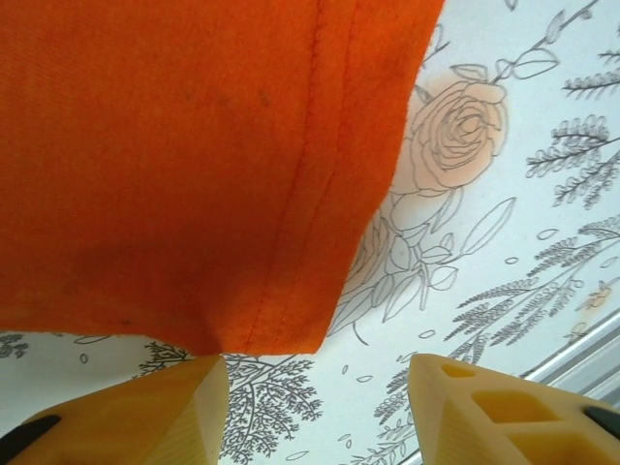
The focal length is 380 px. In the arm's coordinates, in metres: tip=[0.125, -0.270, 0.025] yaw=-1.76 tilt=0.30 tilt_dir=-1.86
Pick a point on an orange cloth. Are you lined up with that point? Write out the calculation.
Orange cloth: at (199, 149)
Going straight down, the gripper lands at: (308, 341)
Error right in the picture ≈ -0.021 m
Error up in the picture ≈ 0.055 m
Picture right, in the arm's axes = (cos(yaw), sin(yaw)) = (cos(-1.76), sin(-1.76)) = (-0.188, -0.982)
Picture up, in the arm's axes = (-sin(yaw), cos(yaw)) = (0.982, -0.188)
Move = error right × picture right + error up × picture up = -0.021 × (-0.188, -0.982) + 0.055 × (0.982, -0.188) = (0.058, 0.010) m
New position = tip + move = (0.125, -0.270) + (0.058, 0.010) = (0.183, -0.260) m
Length of the move = √(0.058² + 0.010²) = 0.059 m
Lined up (within 0.02 m)? 0.059 ≥ 0.02, so no
